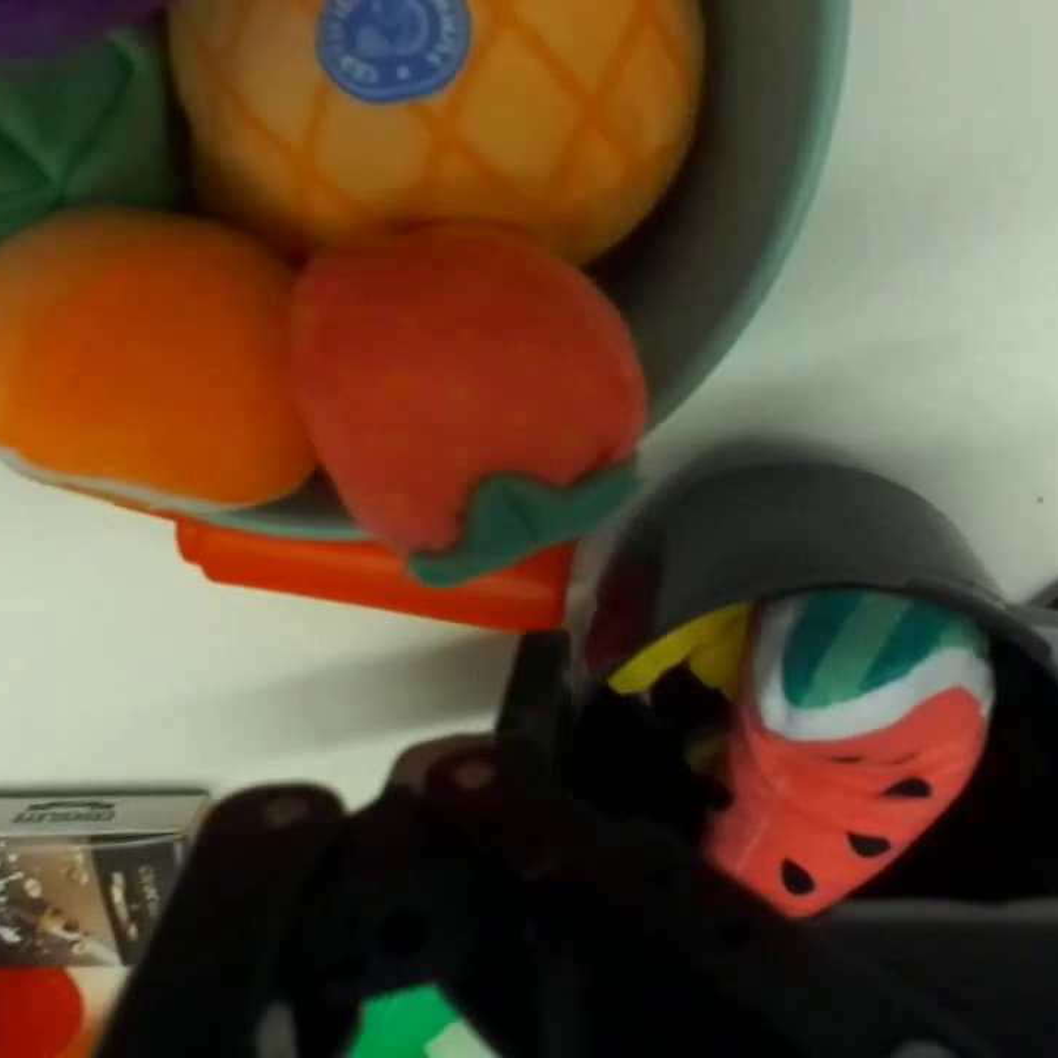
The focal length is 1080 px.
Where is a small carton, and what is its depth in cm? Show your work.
Pixel: (63, 888)
Endpoints: (68, 786), (68, 967)
Apparent span = 967 - 786 = 181 px
Real span: about 5.3 cm
Depth = focal length * real span / apparent span = 1080 * 5.3 / 181 = 31.6 cm
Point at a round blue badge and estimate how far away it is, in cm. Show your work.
Pixel: (394, 44)
Endpoints: (316, 52), (468, 52)
Apparent span = 468 - 316 = 152 px
Real span: about 2.3 cm
Depth = focal length * real span / apparent span = 1080 * 2.3 / 152 = 16.3 cm
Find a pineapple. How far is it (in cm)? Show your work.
Pixel: (454, 146)
Endpoints: (191, 132), (694, 132)
Apparent span = 694 - 191 = 503 px
Real span: about 8.5 cm
Depth = focal length * real span / apparent span = 1080 * 8.5 / 503 = 18.3 cm
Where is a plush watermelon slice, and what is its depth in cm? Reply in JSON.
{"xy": [864, 748], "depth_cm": 20.7}
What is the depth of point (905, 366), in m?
0.27
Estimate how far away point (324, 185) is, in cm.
17.3
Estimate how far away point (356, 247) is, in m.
0.16
